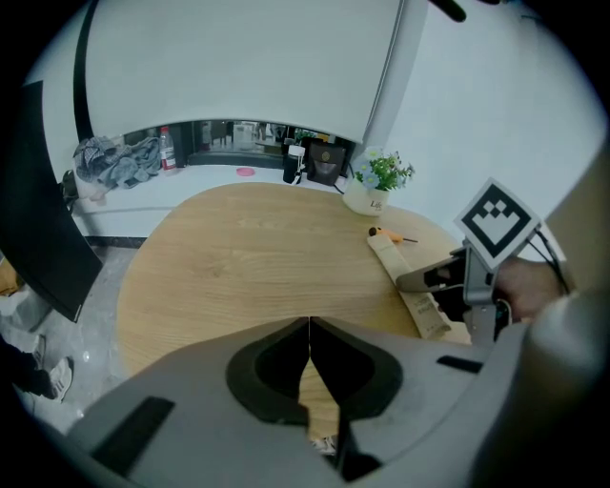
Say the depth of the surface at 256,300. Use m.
Roughly 0.152 m

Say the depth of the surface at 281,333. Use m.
Roughly 0.079 m

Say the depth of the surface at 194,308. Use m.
Roughly 0.125 m

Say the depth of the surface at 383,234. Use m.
Roughly 0.264 m

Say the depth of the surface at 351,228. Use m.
Roughly 0.308 m

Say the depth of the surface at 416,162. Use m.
Roughly 0.515 m

